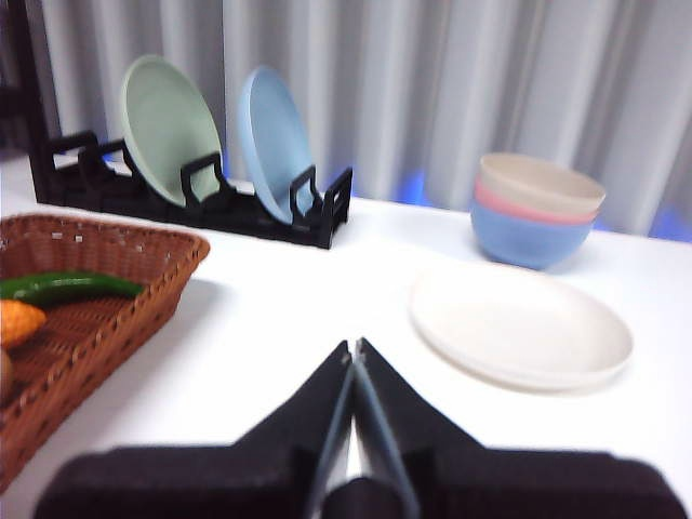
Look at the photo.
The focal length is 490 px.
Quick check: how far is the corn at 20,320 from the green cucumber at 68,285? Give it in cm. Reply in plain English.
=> Going straight from the corn at 20,320 to the green cucumber at 68,285 covers 6.6cm.
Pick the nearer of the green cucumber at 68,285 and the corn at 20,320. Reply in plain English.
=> Comparing the green cucumber at 68,285 and the corn at 20,320, the smaller distance from the camera belongs to the corn.
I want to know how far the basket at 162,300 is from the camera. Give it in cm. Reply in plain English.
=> The camera is separated from the basket at 162,300 by 36.8cm.
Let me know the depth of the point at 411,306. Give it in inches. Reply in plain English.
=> From where the picture was taken, the point at 411,306 is about 18.2in away.
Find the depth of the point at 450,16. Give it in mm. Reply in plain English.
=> In this image, the depth of the point at 450,16 is roughly 707mm.
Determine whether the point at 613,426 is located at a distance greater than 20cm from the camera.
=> Yes
